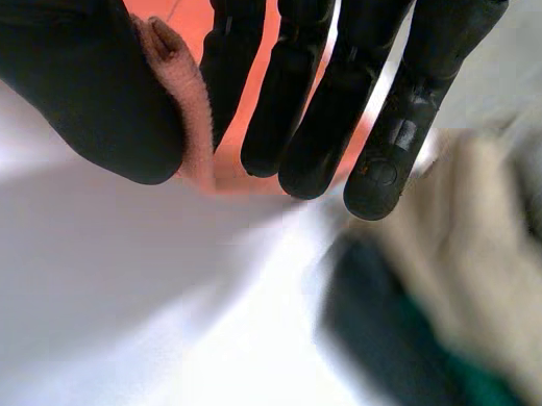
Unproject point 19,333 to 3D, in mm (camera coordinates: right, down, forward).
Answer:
(-86, 44, 133)

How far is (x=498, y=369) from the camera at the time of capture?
0.717ft

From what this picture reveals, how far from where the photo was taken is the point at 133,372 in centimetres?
15.5

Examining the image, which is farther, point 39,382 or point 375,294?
point 375,294

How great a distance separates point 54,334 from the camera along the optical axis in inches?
5.53

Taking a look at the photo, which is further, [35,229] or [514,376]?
[514,376]

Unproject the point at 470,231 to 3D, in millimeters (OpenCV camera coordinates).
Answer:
(94, 14, 200)

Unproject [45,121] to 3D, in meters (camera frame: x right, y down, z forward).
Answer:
(-0.100, -0.036, 0.176)

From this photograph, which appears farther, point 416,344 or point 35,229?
point 416,344

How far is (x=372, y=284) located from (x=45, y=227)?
17.6cm

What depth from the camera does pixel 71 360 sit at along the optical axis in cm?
14.1

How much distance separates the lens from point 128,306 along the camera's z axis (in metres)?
0.17

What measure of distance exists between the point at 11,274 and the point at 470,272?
0.646ft

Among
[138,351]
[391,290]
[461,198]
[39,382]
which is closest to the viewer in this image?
[39,382]

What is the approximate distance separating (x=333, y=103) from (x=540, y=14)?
1.714ft

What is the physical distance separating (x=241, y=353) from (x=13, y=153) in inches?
5.25

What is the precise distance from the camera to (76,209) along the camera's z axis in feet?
0.55

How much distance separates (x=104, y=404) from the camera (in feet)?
0.47

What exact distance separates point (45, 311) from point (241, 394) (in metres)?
0.09

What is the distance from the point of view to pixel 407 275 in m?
0.23

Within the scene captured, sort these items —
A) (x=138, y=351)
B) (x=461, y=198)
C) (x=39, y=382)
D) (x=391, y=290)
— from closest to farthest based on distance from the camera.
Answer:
(x=39, y=382) < (x=138, y=351) < (x=461, y=198) < (x=391, y=290)

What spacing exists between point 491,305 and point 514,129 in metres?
0.08

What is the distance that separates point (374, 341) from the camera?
0.23m
